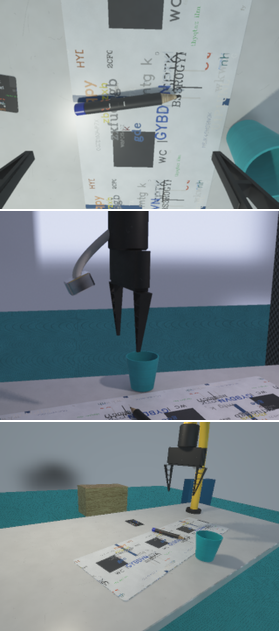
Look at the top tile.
What is the depth value of the marker near x=123, y=103 in cm?
The marker near x=123, y=103 is at a depth of 26.5 cm.

The cup near x=251, y=146 vs the spot at pixel x=67, y=105: is the first one farther from the camera?
nope

Which is farther from the spot the photo was taken from, the spot at pixel x=268, y=59 or the spot at pixel x=17, y=170?
Of the spot at pixel x=268, y=59 and the spot at pixel x=17, y=170, the one sitting further away is the spot at pixel x=268, y=59.

Which is the more faraway one, the spot at pixel x=248, y=8 or the spot at pixel x=214, y=90?
Between the spot at pixel x=248, y=8 and the spot at pixel x=214, y=90, the more distant from the lens is the spot at pixel x=214, y=90.

From where this photo was taken, how far away is the spot at pixel x=204, y=88 in cm?
Relative to the camera, the spot at pixel x=204, y=88 sits at a depth of 27.4 cm.

